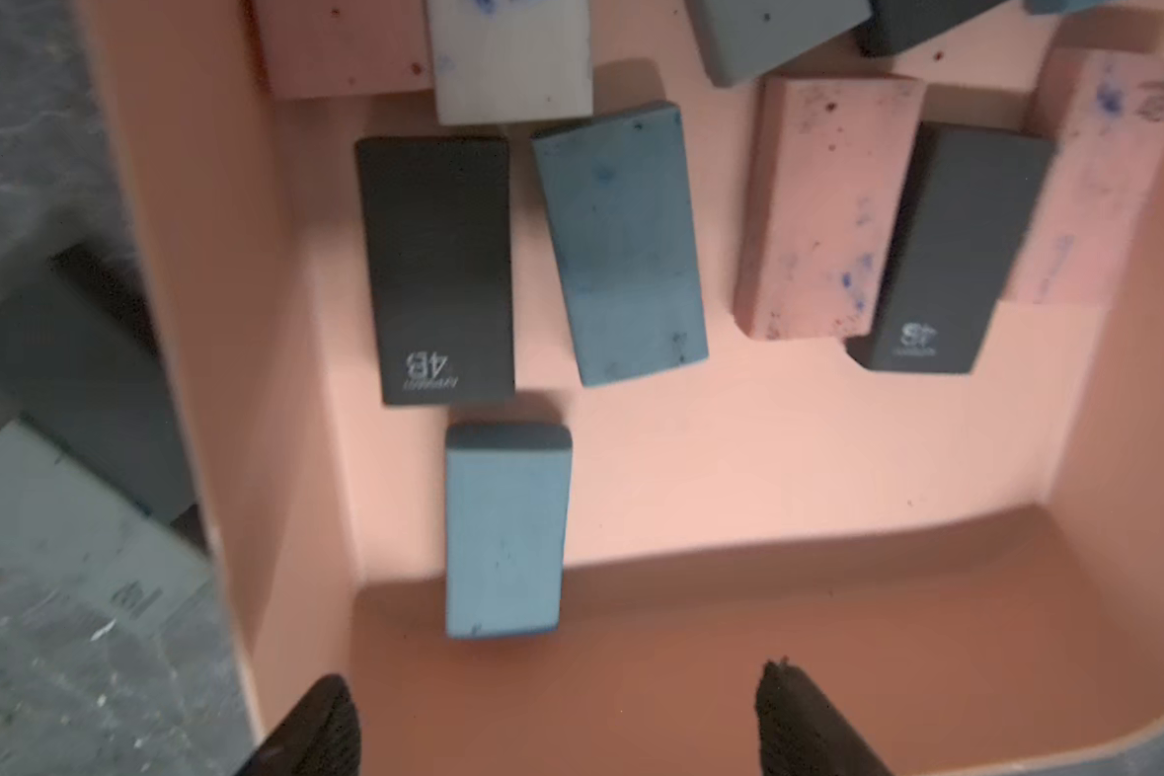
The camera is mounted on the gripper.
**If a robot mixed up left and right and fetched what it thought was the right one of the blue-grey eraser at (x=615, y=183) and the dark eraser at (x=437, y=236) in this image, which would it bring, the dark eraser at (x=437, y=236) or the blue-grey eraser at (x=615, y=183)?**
the dark eraser

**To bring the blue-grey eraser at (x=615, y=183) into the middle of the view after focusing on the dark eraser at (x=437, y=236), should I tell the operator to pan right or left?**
right

